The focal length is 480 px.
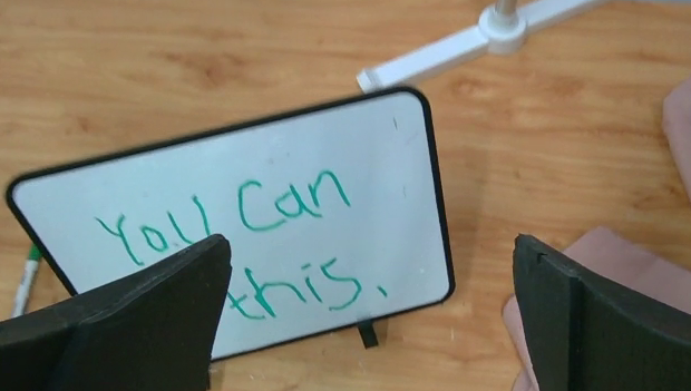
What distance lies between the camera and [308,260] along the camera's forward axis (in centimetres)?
39.4

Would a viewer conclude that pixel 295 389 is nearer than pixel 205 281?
No

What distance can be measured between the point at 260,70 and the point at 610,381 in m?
0.568

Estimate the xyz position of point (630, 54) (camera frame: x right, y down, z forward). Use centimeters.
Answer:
(34.0, -16.9, 53.6)

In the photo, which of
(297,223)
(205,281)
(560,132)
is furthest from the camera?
(560,132)

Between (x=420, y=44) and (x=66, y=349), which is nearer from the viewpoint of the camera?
(x=66, y=349)

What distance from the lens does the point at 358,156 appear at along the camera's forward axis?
35.1cm

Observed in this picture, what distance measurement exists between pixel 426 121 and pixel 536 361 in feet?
0.785

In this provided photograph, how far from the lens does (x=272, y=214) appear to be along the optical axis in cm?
36.9

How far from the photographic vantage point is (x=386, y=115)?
337 millimetres

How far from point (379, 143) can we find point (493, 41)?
28.5cm

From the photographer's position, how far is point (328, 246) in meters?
0.389

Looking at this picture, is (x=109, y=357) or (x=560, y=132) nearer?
(x=109, y=357)

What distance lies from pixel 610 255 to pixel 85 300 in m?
0.457

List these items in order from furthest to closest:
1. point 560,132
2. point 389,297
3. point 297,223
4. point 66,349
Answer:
point 560,132 > point 389,297 > point 297,223 > point 66,349

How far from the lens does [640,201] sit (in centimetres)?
46.7

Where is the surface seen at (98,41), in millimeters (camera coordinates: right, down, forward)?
(-320, -201, 649)

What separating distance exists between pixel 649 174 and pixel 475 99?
203mm

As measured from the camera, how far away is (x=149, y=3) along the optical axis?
0.665 metres

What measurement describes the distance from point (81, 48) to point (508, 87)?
0.546 m

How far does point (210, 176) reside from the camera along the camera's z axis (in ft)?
1.144

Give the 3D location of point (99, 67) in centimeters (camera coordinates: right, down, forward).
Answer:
(-30.9, -16.3, 63.1)

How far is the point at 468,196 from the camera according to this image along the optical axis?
496 mm
